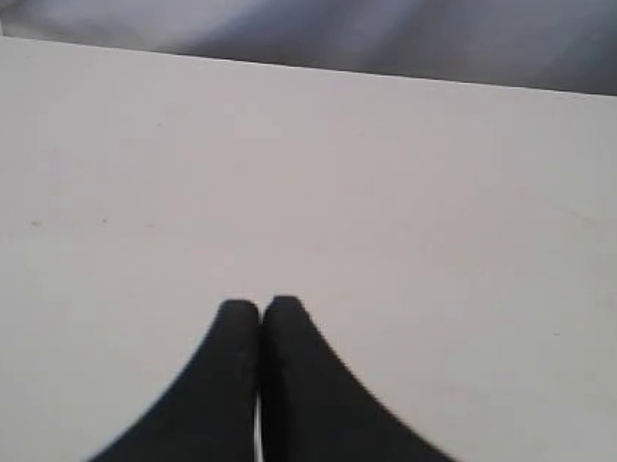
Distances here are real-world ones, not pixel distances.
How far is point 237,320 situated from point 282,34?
776mm

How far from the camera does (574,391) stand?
0.380 metres

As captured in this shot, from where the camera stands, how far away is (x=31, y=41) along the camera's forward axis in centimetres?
66.4

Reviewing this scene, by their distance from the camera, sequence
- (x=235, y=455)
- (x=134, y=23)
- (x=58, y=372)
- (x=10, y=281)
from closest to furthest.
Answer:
(x=235, y=455)
(x=58, y=372)
(x=10, y=281)
(x=134, y=23)

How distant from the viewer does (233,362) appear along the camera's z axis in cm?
9.3

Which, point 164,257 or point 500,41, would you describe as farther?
point 500,41

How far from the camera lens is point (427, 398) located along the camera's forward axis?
36.3cm

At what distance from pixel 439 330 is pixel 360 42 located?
540 millimetres

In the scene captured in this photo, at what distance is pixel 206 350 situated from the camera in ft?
0.316

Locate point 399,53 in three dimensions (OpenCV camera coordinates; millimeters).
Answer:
(113, -220, 883)

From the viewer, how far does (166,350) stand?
14.40 inches

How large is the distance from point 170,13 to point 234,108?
0.289m

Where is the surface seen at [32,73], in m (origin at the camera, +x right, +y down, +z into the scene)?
(-0.243, -0.139, 0.610)

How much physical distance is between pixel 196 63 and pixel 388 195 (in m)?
0.262

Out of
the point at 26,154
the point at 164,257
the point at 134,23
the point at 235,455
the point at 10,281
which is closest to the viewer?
the point at 235,455

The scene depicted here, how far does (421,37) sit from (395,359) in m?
0.588

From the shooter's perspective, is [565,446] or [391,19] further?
[391,19]

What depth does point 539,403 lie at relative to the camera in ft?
1.216

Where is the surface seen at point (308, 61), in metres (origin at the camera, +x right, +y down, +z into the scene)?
(0.000, -0.207, 0.865)

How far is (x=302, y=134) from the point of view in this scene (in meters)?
0.573

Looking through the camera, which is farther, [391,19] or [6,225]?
[391,19]

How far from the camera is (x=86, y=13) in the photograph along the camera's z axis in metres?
0.823

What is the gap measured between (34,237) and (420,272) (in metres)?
0.236
